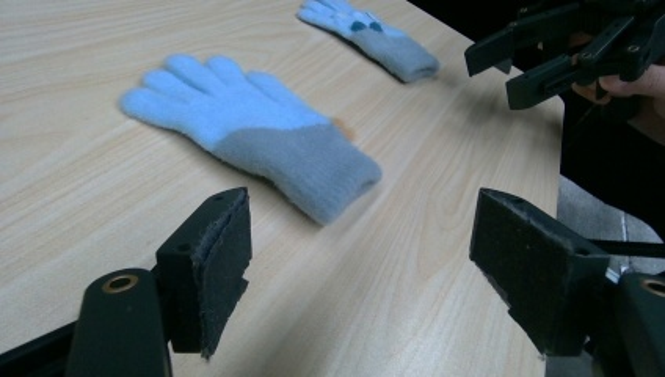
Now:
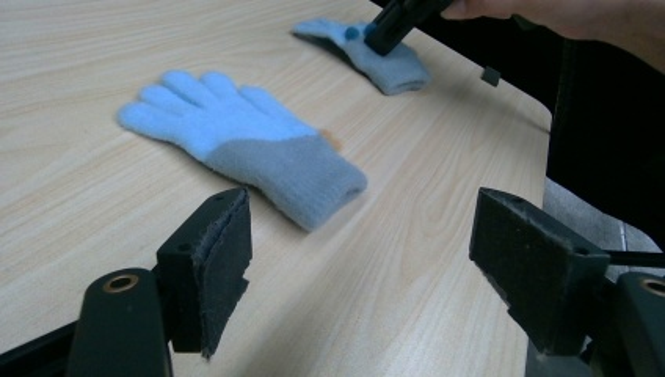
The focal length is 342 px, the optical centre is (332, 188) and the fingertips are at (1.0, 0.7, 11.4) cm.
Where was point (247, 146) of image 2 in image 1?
[257, 136]
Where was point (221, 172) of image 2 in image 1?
[231, 162]
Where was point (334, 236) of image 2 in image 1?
[349, 230]
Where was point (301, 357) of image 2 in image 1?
[318, 358]
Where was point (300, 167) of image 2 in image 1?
[313, 158]
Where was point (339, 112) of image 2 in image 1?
[350, 99]
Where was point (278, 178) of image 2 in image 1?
[290, 169]
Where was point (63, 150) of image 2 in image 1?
[64, 138]
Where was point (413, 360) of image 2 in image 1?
[432, 360]
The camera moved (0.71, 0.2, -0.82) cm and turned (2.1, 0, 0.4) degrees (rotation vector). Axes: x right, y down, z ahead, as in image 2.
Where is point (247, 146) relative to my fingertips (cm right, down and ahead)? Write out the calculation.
Match in image 1: (257, 136)
Lens distortion: small
Without the rotation = (257, 136) rotated by (-2.1, 0, -0.4) degrees = (257, 149)
Disparity in x = 257 - 247 = 10 px
Pixels from centre = 257 - 332 = -75 px
Depth = (focal length * move right - pixels from centre * move ahead) / disparity = (342 * 0.71 - (-75) * (-0.82)) / 10 = (242.82 - 61.5) / 10 = 181.32 / 10 = 18.1 cm
Right of the camera = (x - centre x) * depth / focal length = (247 - 332) * 18.1 / 342 = -4.5 cm
Down from the camera = (y - centre y) * depth / focal length = (146 - 188) * 18.1 / 342 = -2.2 cm
From the fingertips = (right, down, depth) - fingertips = (-4.5, -2.2, 18.1) - (1.0, 0.7, 11.4) = (-5.5, -2.9, 6.7) cm
If I closed now, would that point be between the fingertips? no
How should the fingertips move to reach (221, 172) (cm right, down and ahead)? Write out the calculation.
Match in image 1: (231, 162)
Lens distortion: small
Without the rotation = (231, 162) rotated by (-2.1, 0, -0.4) degrees = (231, 175)
Disparity in x = 231 - 221 = 10 px
Pixels from centre = 231 - 332 = -101 px
Depth = (focal length * move right - pixels from centre * move ahead) / disparity = (342 * 0.71 - (-101) * (-0.82)) / 10 = (242.82 - 82.82) / 10 = 160 / 10 = 16.0 cm
Right of the camera = (x - centre x) * depth / focal length = (221 - 332) * 16.0 / 342 = -5.2 cm
Down from the camera = (y - centre y) * depth / focal length = (172 - 188) * 16.0 / 342 = -0.7 cm
From the fingertips = (right, down, depth) - fingertips = (-5.2, -0.7, 16.0) - (1.0, 0.7, 11.4) = (-6.2, -1.4, 4.6) cm
If I closed now, would that point be between the fingertips? no
